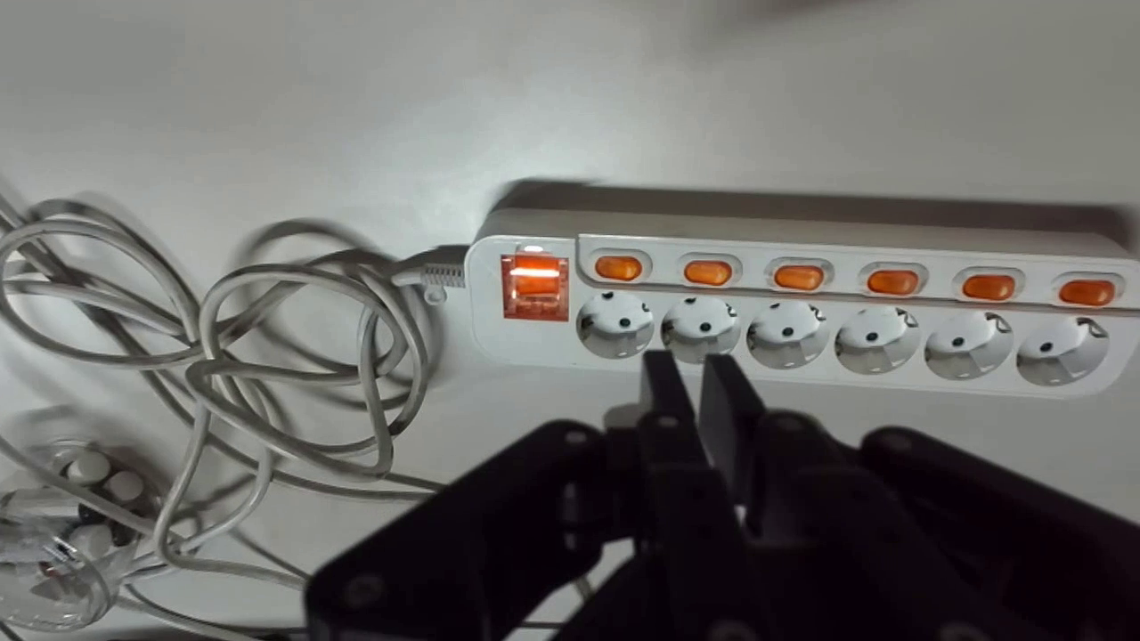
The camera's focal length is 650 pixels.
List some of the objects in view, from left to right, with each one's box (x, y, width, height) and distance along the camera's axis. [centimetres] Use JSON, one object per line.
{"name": "clear plastic jar", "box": [0, 443, 139, 189], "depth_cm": 44.5}
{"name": "white power strip", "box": [466, 209, 674, 189], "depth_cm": 30.1}

